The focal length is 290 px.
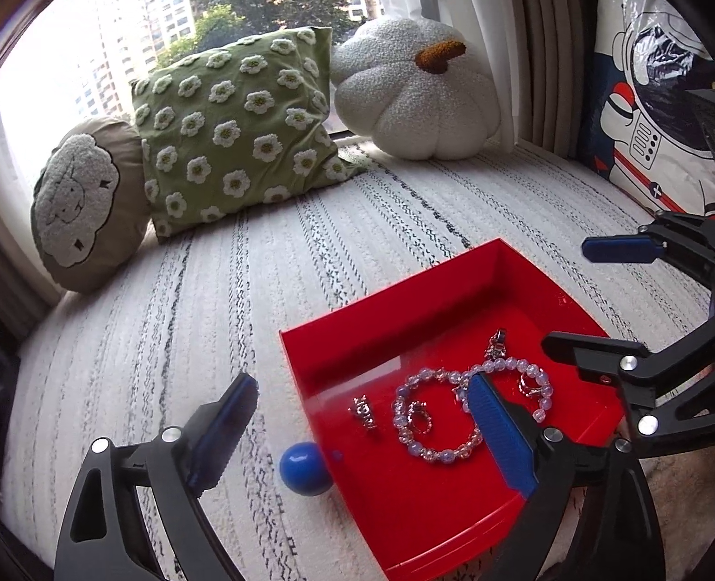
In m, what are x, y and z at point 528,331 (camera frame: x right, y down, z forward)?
(0.151, 0.035, 0.219)

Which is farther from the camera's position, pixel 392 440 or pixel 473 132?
pixel 473 132

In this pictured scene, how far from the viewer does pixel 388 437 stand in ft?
0.59

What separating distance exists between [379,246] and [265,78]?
0.36 meters

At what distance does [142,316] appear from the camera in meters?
0.31

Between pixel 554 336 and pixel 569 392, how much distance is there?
0.387 feet

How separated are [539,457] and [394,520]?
0.13 m

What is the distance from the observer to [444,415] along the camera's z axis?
0.18 metres

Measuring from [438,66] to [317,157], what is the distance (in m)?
0.27

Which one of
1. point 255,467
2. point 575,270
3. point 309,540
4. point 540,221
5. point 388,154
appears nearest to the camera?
point 309,540

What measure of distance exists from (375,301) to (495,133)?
0.49 m

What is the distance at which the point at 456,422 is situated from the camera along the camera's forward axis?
179mm

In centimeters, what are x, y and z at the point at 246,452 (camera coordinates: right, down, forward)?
(-8.7, 12.6, 18.4)

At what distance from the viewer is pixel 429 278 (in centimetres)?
21.9

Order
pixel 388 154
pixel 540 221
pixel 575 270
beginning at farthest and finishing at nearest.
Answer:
1. pixel 388 154
2. pixel 540 221
3. pixel 575 270

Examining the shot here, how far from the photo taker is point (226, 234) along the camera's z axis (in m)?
0.41

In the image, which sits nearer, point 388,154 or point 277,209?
point 277,209

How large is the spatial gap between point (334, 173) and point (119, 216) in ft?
1.34

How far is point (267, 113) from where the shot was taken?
380 mm

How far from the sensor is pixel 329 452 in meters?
0.14

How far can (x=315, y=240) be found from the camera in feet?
1.18

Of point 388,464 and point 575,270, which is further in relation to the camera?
point 575,270

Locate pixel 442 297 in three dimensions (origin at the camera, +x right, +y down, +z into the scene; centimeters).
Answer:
(7.2, 0.6, 23.6)
